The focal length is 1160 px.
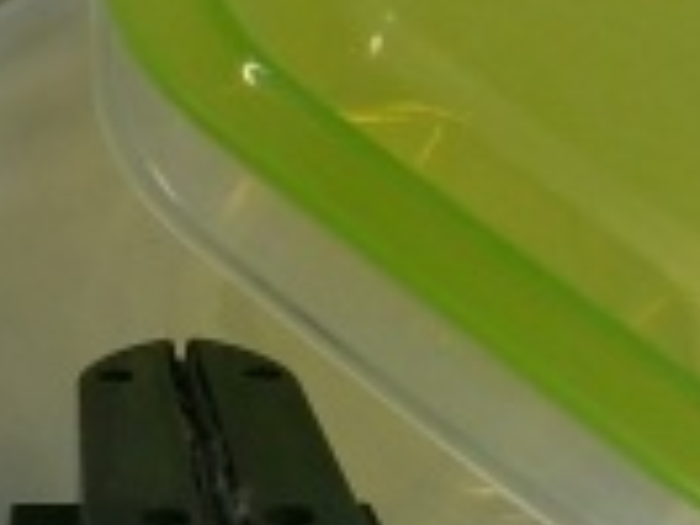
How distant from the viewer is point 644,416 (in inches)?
4.79

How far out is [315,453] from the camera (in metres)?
0.088

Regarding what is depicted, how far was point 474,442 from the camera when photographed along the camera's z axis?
4.91 inches

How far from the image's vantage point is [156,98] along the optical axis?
4.98 inches

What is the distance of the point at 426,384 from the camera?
125mm

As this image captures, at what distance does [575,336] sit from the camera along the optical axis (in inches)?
4.91

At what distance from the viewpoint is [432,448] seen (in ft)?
0.422

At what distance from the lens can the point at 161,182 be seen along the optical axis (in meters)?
0.129

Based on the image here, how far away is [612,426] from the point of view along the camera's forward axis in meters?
0.118
